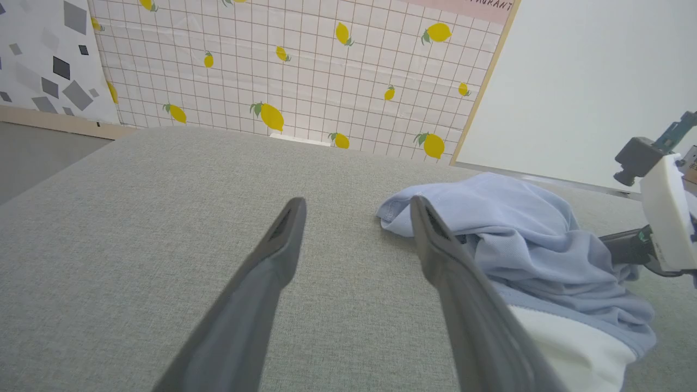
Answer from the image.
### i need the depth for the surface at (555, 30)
around 91.8 cm

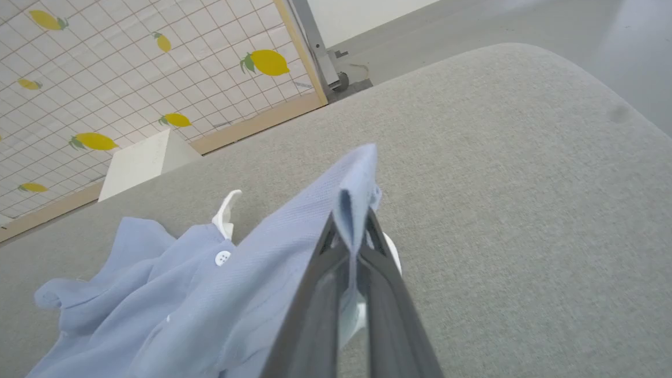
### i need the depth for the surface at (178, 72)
around 75.1 cm

